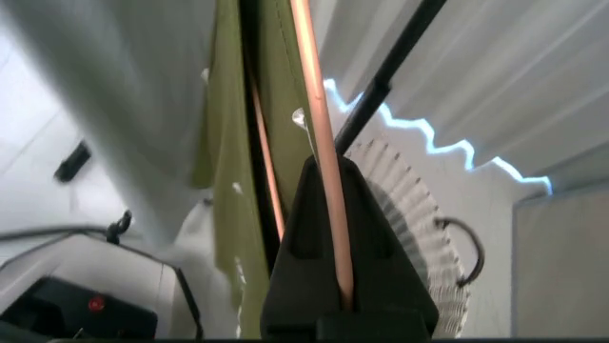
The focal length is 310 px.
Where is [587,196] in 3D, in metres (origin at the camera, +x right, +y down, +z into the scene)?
(0.992, 0.091, 1.052)

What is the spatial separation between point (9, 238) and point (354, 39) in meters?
1.243

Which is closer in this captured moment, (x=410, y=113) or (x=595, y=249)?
(x=595, y=249)

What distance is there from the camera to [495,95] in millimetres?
1085

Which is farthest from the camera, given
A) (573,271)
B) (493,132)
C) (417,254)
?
(493,132)

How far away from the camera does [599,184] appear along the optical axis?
3.453 ft

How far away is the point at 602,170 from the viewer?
1.115 metres

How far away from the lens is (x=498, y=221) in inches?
50.01

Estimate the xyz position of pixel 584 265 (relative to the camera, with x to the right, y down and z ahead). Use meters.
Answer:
(0.900, 0.302, 0.964)

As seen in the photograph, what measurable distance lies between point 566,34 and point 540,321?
0.909 m

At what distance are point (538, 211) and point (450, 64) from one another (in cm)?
69.4

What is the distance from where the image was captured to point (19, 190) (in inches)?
36.94

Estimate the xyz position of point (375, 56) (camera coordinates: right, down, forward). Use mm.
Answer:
(265, -420, 1123)

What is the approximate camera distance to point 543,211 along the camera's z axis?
1175 millimetres

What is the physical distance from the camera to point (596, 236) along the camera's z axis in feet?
3.191

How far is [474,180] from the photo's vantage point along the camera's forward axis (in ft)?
4.354

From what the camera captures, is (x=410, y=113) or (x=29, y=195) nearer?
(x=29, y=195)

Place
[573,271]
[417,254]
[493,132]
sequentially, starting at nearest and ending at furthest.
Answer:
[417,254] → [573,271] → [493,132]

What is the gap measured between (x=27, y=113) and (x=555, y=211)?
1924 mm

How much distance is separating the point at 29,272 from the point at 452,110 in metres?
1.385

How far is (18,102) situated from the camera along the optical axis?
3.394 ft

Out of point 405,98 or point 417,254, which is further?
point 405,98

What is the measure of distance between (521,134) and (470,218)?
1.288 ft
